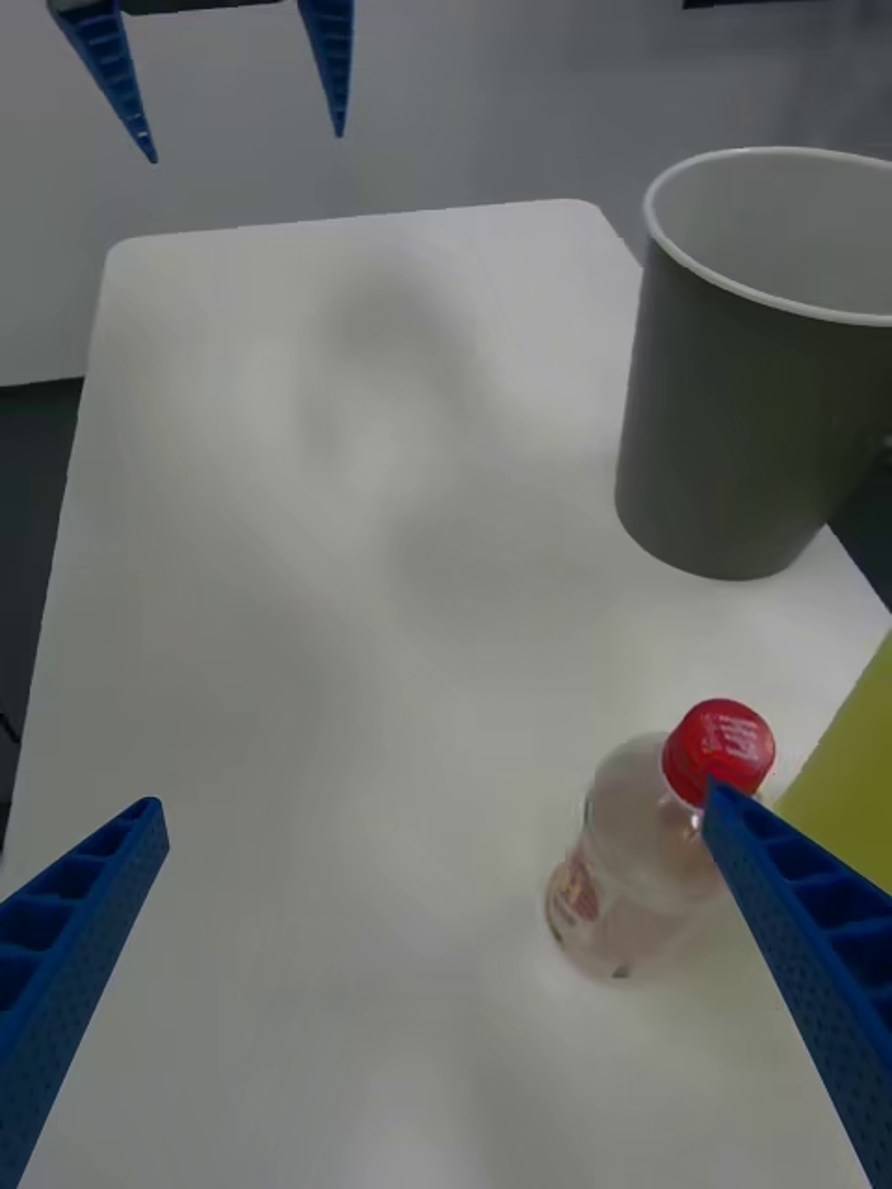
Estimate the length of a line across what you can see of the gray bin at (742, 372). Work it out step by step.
Real span ≈ 29.2 cm
Edges: (740, 580), (785, 147)
Apparent span = √((785 - 740)² + (580 - 147)²) = 435 px
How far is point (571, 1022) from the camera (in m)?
0.36
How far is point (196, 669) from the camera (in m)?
0.49
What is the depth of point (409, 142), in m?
1.61
